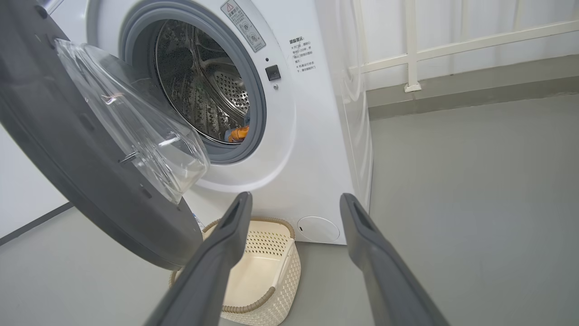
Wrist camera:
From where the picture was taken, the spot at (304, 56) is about 308mm away.
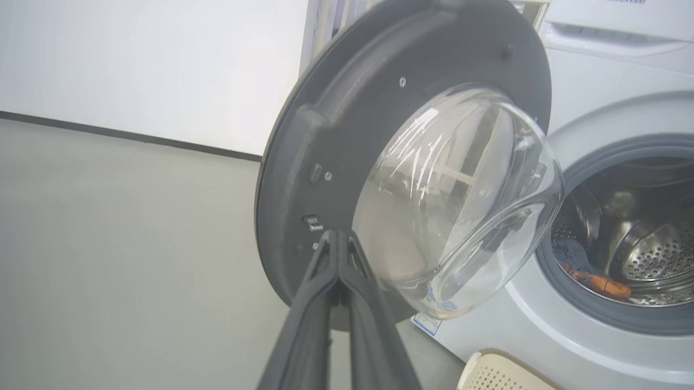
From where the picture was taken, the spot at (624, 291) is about 482mm away.
